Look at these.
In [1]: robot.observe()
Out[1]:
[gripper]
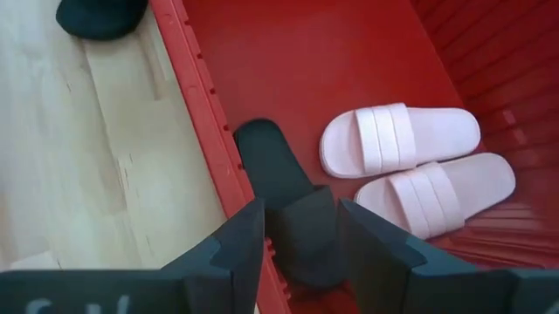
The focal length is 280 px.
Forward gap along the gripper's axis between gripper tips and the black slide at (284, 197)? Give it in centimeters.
22.6

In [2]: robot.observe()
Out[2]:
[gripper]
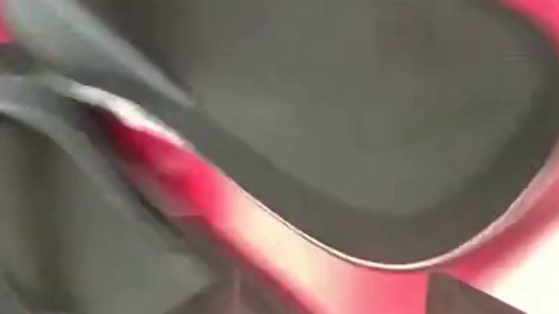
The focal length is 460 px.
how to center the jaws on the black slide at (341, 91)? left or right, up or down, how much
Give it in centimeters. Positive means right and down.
(0.7, -3.4)

